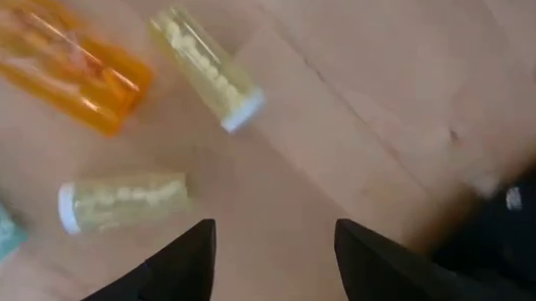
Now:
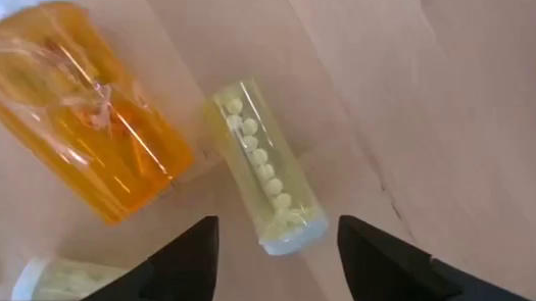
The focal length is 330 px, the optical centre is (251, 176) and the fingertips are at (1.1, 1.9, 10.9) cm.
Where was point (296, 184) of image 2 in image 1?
[237, 77]
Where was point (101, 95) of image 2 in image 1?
[69, 40]
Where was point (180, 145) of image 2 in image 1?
[141, 67]
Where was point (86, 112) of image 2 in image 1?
[63, 55]
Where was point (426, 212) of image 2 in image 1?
[344, 72]
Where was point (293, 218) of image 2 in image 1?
[241, 102]
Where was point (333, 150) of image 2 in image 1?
[259, 42]
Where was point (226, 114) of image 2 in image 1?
[169, 37]
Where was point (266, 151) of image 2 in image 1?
[208, 57]
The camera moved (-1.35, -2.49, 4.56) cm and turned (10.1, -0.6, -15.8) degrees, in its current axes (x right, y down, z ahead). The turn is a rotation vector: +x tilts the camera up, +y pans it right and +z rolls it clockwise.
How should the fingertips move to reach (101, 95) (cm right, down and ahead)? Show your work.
Same point in image 1: (69, 40)
Lens distortion: small
With the camera's turn undone = (69, 40) rotated by (-10.1, 0.6, 15.8) degrees = (118, 64)
Shift in y = 64 - 95 = -31 px
Pixels from centre = 64 - 176 = -112 px
Depth = (focal length * move down - pixels from centre * move ahead) / shift = (330 * (-2.49) - (-112) * 4.56) / (-31) = (-821.7 - (-510.72)) / (-31) = -310.98 / (-31) = 10.0 cm
Right of the camera = (x - centre x) * depth / focal length = (101 - 251) * 10.0 / 330 = -4.5 cm
Down from the camera = (y - centre y) * depth / focal length = (95 - 176) * 10.0 / 330 = -2.5 cm
From the fingertips = (right, down, depth) - fingertips = (-4.5, -2.5, 10.0) - (1.1, 1.9, 10.9) = (-5.6, -4.4, -0.9) cm
Between the fingers? no
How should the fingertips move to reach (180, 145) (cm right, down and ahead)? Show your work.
Same point in image 1: (141, 67)
Lens distortion: small
With the camera's turn undone = (141, 67) rotated by (-10.1, 0.6, 15.8) degrees = (174, 104)
Shift in y = 104 - 145 = -41 px
Pixels from centre = 104 - 176 = -72 px
Depth = (focal length * move down - pixels from centre * move ahead) / shift = (330 * (-2.49) - (-72) * 4.56) / (-41) = (-821.7 - (-328.32)) / (-41) = -493.38 / (-41) = 12.0 cm
Right of the camera = (x - centre x) * depth / focal length = (180 - 251) * 12.0 / 330 = -2.6 cm
Down from the camera = (y - centre y) * depth / focal length = (145 - 176) * 12.0 / 330 = -1.1 cm
From the fingertips = (right, down, depth) - fingertips = (-2.6, -1.1, 12.0) - (1.1, 1.9, 10.9) = (-3.7, -3.0, 1.1) cm
Between the fingers? no
